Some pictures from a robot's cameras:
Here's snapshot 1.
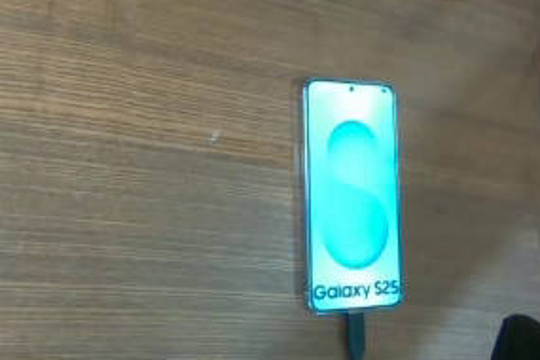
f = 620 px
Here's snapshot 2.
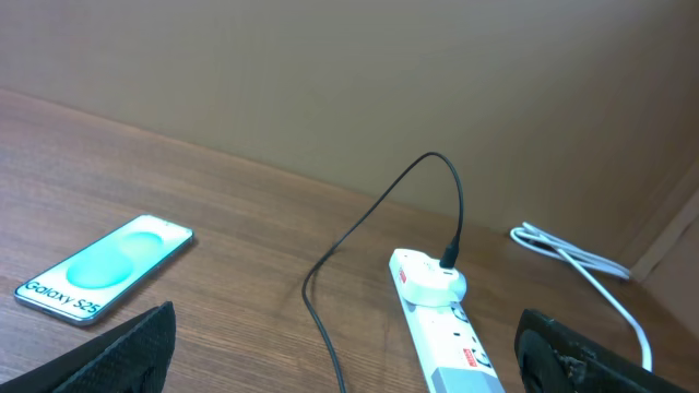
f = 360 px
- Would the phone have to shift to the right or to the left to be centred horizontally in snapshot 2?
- Right
